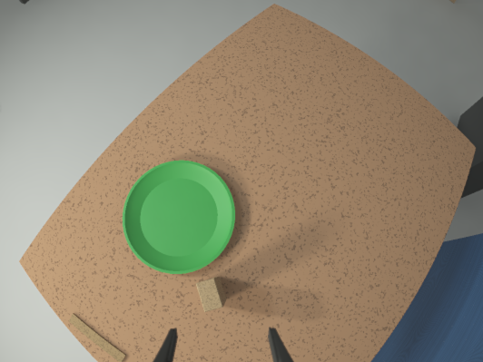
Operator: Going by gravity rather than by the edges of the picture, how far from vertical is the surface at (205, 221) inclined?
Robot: 90 degrees
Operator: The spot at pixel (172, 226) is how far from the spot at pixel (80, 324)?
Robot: 21.2 centimeters
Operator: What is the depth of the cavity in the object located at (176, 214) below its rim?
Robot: 1.1 centimeters
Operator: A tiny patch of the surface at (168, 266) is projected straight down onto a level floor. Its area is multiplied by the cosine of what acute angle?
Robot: 28 degrees
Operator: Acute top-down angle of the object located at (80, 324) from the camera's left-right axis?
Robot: 29 degrees
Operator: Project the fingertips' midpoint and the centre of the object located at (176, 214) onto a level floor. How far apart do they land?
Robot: 13.0 centimeters
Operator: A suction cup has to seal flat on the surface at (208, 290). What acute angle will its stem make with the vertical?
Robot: 0 degrees
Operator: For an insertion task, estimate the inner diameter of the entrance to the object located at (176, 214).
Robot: 15.3 centimeters
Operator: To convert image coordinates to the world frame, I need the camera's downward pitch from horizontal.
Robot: 71 degrees
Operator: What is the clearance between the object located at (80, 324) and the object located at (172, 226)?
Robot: 13.6 centimeters
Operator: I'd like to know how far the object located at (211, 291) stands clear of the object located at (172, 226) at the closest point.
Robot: 1.6 centimeters
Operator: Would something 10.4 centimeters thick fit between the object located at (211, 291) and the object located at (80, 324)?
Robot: yes
